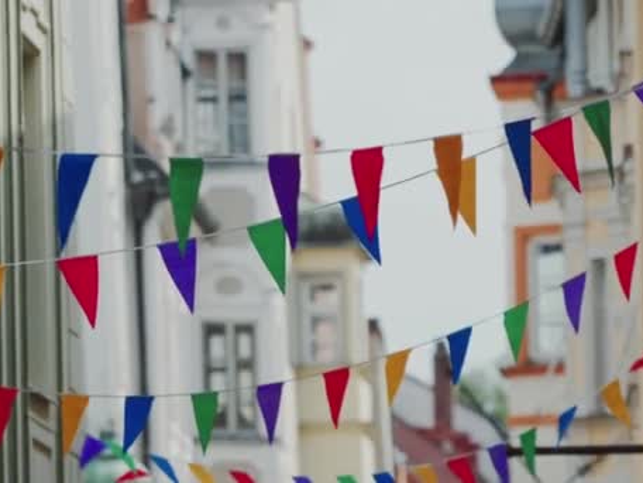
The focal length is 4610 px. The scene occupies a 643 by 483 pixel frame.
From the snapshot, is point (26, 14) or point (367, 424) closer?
point (26, 14)

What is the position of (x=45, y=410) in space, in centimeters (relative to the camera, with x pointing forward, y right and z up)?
(3041, -182, -111)

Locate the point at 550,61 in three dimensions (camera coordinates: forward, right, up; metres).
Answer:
(51.86, 2.58, 2.02)

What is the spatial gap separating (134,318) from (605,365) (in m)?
4.81

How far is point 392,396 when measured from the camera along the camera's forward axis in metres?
25.2

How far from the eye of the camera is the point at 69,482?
31.6 meters

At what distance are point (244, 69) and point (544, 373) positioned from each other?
693 cm

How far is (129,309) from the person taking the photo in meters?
46.2

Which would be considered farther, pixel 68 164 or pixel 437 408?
pixel 437 408

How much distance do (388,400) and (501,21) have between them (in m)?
28.3

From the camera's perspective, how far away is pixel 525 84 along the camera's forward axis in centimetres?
5439

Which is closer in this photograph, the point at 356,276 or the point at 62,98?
the point at 62,98

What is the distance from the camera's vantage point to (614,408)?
28.0 metres

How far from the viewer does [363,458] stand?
64068mm

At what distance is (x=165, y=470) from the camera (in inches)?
1107

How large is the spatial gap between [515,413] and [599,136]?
29.9 meters

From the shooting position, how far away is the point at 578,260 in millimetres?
47112

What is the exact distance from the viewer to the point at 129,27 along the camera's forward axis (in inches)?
1953

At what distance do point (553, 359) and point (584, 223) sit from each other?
24.4ft

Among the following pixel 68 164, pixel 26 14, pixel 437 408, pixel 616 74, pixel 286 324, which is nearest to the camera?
pixel 68 164

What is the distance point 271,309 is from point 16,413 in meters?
29.0

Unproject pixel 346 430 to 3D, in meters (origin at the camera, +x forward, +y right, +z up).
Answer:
(63.97, 0.34, -2.61)

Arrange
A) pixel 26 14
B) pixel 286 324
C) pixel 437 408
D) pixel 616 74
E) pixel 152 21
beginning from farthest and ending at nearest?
pixel 437 408 → pixel 286 324 → pixel 152 21 → pixel 616 74 → pixel 26 14
